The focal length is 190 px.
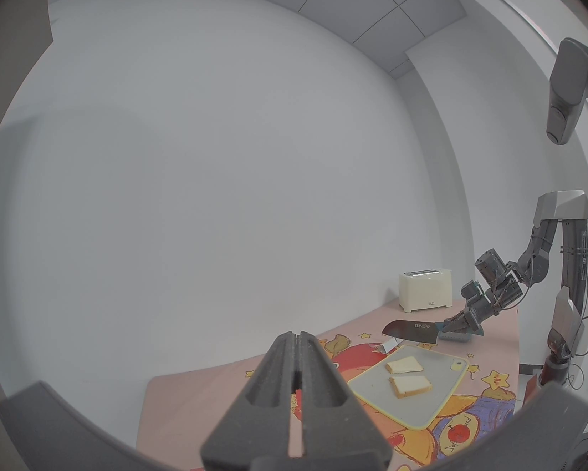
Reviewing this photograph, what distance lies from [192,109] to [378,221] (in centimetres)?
92.0

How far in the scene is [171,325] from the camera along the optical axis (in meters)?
0.397

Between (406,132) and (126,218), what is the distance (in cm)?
191.3

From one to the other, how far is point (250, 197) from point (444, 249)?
5.333 feet

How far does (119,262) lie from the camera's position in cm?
35.6

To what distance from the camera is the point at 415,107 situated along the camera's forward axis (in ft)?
4.746

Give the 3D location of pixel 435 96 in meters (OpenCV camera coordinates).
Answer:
(1.287, -1.273, 1.195)

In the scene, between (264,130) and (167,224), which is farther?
(264,130)

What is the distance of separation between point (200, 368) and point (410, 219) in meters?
1.283

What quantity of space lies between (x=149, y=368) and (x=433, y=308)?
3.387 feet

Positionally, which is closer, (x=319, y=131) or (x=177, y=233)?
(x=177, y=233)

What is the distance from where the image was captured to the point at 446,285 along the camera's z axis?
25.32 inches

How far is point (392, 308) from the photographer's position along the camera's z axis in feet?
2.527

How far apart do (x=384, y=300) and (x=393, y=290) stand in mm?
99

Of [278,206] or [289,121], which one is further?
[289,121]

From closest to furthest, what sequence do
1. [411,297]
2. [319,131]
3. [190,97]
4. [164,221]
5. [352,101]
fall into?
[164,221]
[190,97]
[411,297]
[319,131]
[352,101]

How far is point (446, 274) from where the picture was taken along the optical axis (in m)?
0.649

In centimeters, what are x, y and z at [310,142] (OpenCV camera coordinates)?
(6.7, -38.5, 73.0)

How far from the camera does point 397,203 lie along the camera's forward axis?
101.5 cm

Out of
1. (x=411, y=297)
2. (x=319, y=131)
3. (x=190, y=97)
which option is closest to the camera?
(x=190, y=97)

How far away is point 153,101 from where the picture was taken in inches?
16.52

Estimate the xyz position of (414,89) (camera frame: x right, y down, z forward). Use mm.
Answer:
(1257, -1532, 1428)

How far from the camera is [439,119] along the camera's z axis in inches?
49.14
